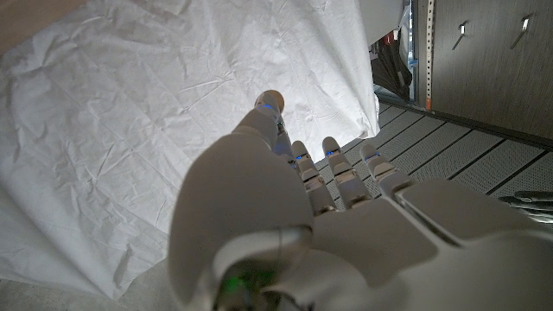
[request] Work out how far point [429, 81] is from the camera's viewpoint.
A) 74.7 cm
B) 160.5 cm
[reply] B)
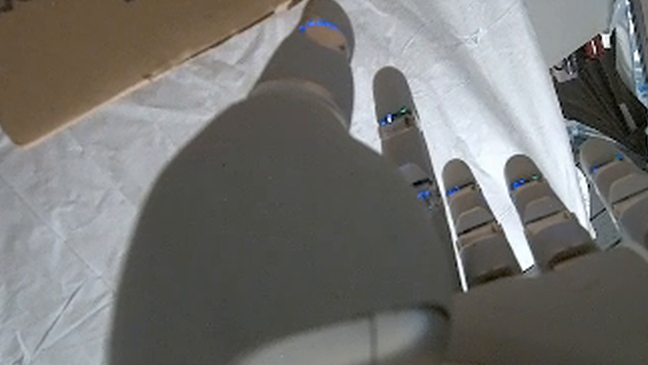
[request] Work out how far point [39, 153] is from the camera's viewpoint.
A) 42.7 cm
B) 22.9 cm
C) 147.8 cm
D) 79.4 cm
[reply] D)
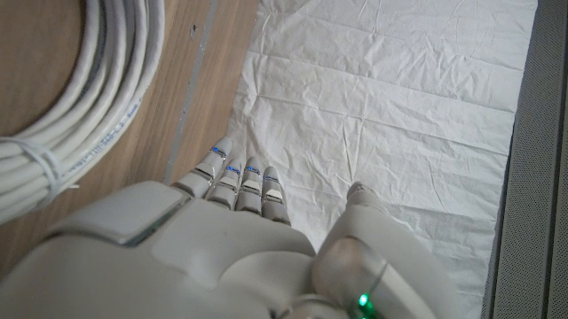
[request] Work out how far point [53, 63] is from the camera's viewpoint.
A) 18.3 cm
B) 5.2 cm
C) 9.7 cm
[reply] C)
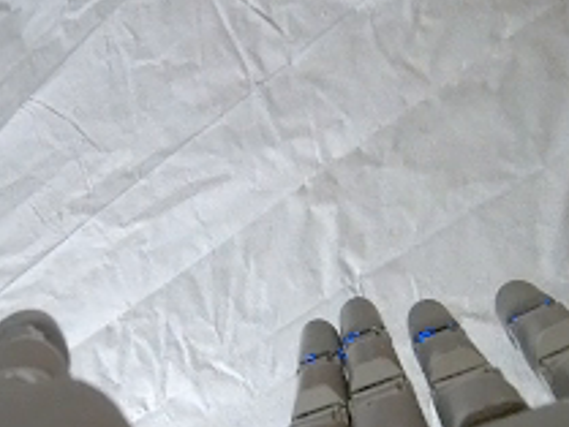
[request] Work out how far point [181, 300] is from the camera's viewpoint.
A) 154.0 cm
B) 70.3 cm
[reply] B)
